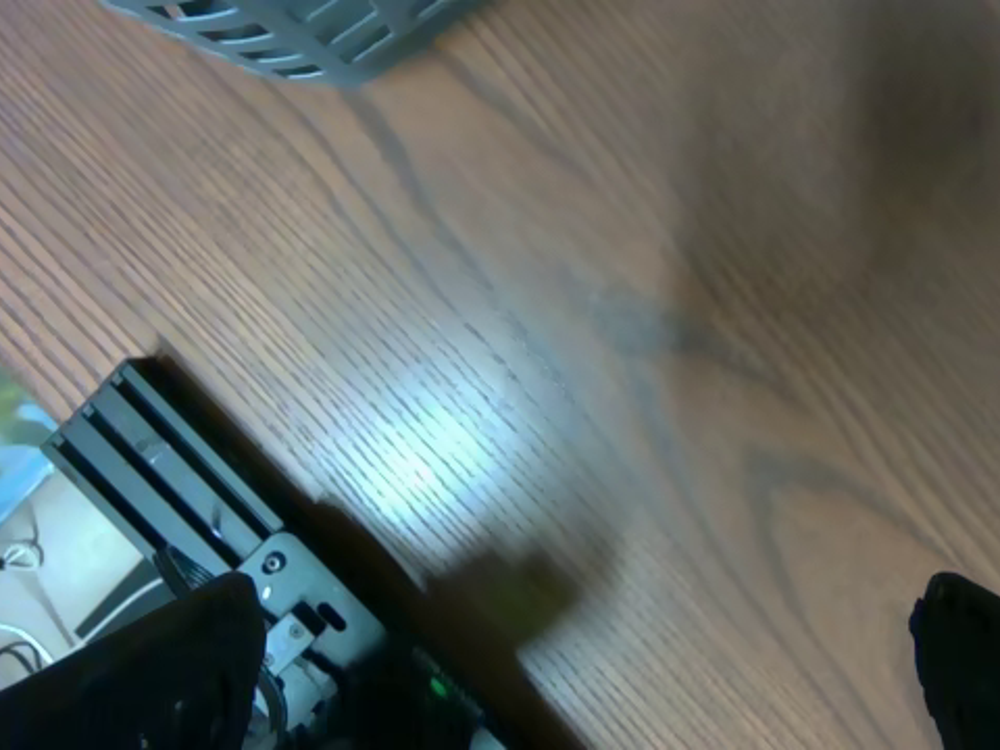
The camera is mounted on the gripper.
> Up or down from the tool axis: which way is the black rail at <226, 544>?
down
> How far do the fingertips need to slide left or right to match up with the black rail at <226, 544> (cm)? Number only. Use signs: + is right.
-16.4
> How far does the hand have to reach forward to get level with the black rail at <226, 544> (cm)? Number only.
17.3
